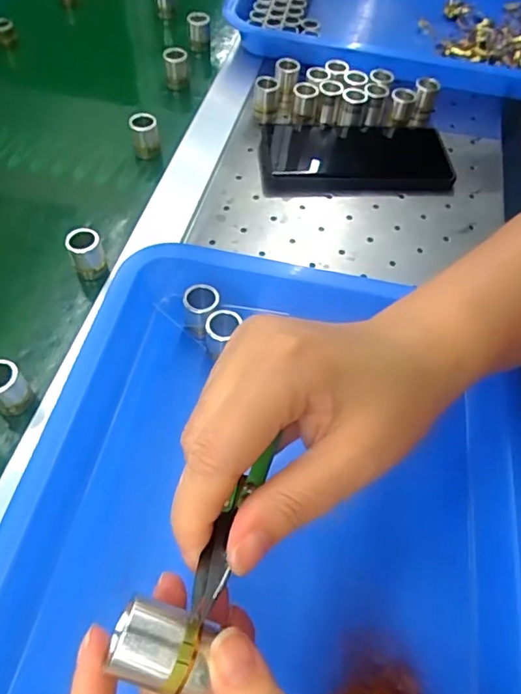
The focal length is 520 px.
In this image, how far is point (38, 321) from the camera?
1.171ft

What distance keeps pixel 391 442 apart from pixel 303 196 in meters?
0.296

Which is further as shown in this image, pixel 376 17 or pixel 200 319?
pixel 376 17

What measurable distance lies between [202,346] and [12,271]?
0.530 ft

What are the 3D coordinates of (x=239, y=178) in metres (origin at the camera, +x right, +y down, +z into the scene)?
(-0.017, -0.141, 0.437)

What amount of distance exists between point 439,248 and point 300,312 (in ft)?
0.451

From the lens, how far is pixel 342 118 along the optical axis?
1.559 feet

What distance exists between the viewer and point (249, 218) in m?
0.411

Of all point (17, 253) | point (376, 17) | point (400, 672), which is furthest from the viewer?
point (376, 17)

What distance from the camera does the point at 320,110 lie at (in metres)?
0.478

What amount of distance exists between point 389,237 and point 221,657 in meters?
0.331

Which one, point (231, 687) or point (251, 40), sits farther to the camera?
point (251, 40)

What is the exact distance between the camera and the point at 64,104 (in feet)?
1.613

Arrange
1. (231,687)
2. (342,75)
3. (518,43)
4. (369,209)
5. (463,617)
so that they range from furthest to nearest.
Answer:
(518,43), (342,75), (369,209), (463,617), (231,687)

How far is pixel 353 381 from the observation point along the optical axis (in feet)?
0.565

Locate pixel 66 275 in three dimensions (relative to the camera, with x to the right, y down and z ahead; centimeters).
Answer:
(-14.2, -5.2, 37.9)

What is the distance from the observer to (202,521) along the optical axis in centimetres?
16.3

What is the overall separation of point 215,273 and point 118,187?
14.9 cm

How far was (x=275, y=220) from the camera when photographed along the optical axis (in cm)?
41.3

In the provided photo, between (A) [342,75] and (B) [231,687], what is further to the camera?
(A) [342,75]

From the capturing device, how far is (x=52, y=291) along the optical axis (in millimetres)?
372

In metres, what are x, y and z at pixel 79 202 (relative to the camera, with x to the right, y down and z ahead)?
(-0.146, -0.117, 0.421)

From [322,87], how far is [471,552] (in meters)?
0.394
